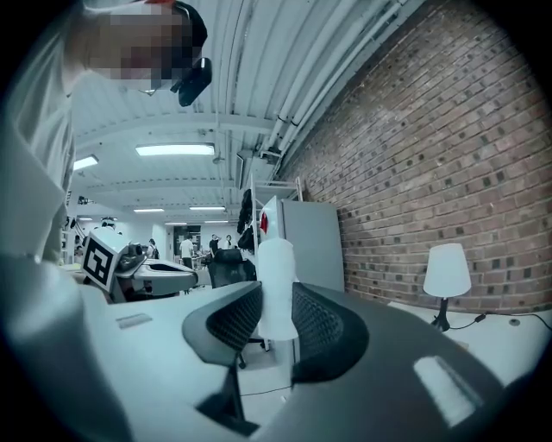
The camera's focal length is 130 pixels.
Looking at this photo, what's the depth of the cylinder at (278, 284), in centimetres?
10.3 centimetres.

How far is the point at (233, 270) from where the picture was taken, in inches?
58.3 inches.

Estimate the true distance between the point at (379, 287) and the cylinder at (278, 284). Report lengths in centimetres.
98.9 centimetres.

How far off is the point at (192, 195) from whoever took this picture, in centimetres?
337.3 centimetres.

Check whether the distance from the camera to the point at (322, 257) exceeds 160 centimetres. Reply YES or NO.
NO.

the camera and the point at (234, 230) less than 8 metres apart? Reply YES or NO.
YES.

